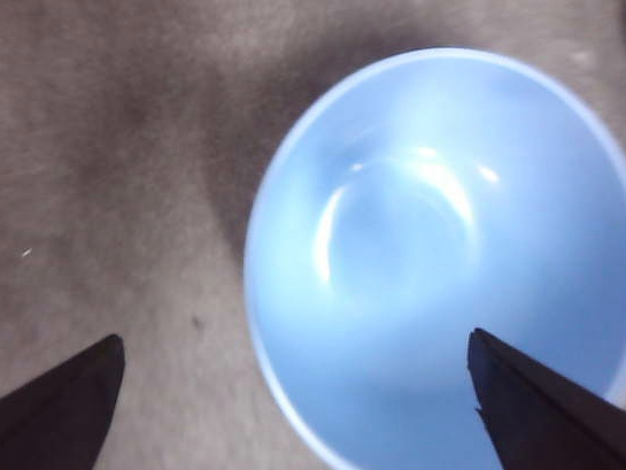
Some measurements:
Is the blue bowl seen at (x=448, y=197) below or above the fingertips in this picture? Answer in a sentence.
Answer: In the picture, the blue bowl seen at (x=448, y=197) is above the fingertips.
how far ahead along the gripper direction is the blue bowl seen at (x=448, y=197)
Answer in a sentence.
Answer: For the fingertips to be even with the blue bowl seen at (x=448, y=197), the arm must advance 3.6 in.
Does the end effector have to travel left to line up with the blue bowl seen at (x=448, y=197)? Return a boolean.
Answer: false
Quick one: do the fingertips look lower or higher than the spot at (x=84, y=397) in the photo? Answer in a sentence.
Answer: In the photo, the fingertips appear higher than the spot at (x=84, y=397).
